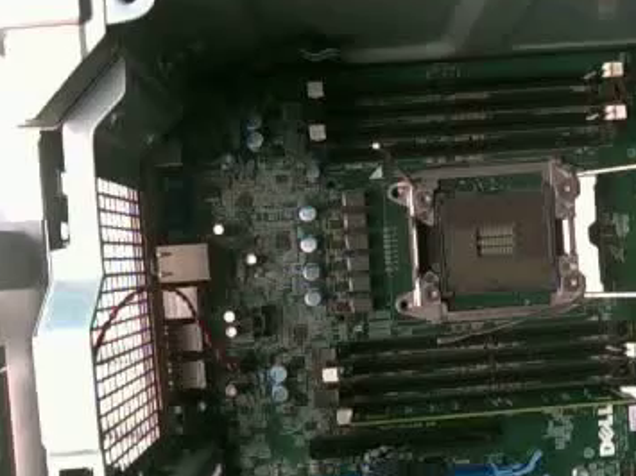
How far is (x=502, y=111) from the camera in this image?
1.141 ft

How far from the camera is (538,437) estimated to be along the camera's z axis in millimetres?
345

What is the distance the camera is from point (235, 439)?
1.158ft

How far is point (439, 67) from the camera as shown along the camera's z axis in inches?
13.80

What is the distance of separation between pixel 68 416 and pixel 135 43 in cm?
11.8

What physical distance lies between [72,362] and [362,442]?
7.10 inches

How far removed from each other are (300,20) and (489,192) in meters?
0.126

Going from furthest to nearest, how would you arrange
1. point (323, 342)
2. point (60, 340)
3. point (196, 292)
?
point (323, 342), point (196, 292), point (60, 340)

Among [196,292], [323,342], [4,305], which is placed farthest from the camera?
[4,305]

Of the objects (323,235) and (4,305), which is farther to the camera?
(4,305)

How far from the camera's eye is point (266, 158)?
0.355 metres

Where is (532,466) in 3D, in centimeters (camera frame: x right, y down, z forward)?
(10.5, 11.1, 33.1)

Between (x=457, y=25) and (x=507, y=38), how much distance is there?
0.032m

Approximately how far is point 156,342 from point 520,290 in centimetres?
17.6

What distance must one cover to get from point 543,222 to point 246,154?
15.1cm

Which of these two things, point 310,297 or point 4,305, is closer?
point 310,297

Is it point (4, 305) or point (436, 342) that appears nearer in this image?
point (436, 342)

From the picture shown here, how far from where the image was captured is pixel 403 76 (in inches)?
13.83

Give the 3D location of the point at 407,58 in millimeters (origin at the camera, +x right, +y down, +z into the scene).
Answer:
(45, -88, 350)

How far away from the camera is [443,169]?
349 millimetres

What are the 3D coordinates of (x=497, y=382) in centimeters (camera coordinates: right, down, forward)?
(8.9, 7.2, 34.4)

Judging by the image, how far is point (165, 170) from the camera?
34.4 centimetres

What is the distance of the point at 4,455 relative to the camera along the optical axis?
0.350m
